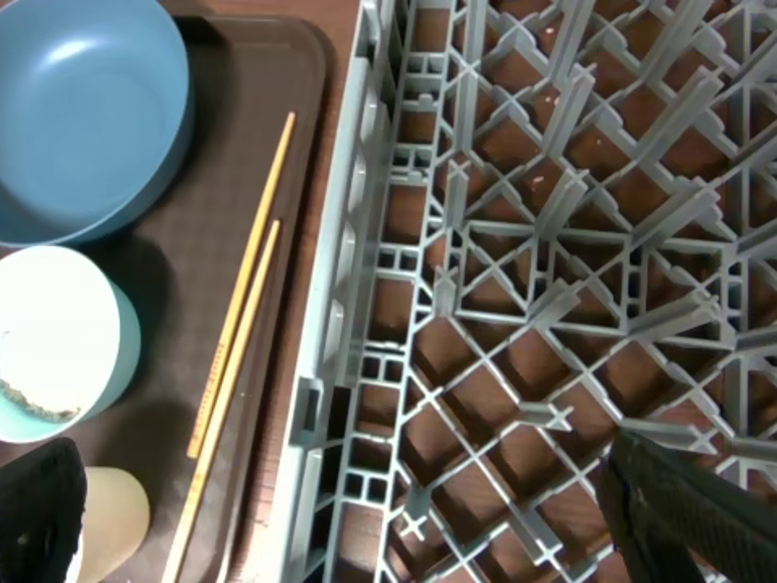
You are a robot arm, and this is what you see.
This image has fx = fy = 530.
Prompt: Question for the scene: gripper goes 40 centimetres ahead in its facing direction — is the light blue bowl near [44, 290] still beyond it? (Y/N)
Response: N

Prompt: Relative to where the hand is now, is the light blue bowl near [44, 290] left or right?
Response: left

